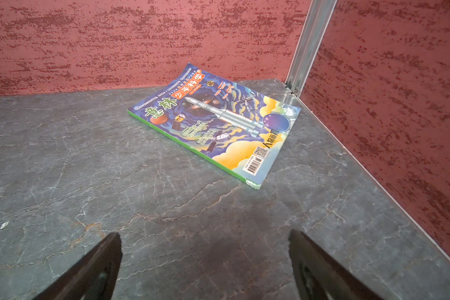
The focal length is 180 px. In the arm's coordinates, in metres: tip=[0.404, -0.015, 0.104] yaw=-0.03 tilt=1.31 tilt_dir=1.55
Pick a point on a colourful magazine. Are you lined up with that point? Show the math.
Colourful magazine: pixel (215, 124)
Where the gripper would land, going straight down: (205, 286)
Gap right in the picture ~ 0.019 m
Gap up in the picture ~ 0.206 m
Picture right, in the arm's axes = (cos(yaw), sin(yaw)) = (cos(-0.03), sin(-0.03)) = (1.000, -0.030)
Picture up, in the arm's axes = (-sin(yaw), cos(yaw)) = (0.030, 1.000)
Move = gap right * picture right + gap up * picture up = 0.019 * (1.000, -0.030) + 0.206 * (0.030, 1.000) = (0.025, 0.205) m
New position = tip + move = (0.404, -0.015) + (0.025, 0.205) = (0.429, 0.190) m
Length of the move = sqrt(0.025**2 + 0.205**2) = 0.207 m
Lined up (within 0.02 m)? 0.207 >= 0.02, so no
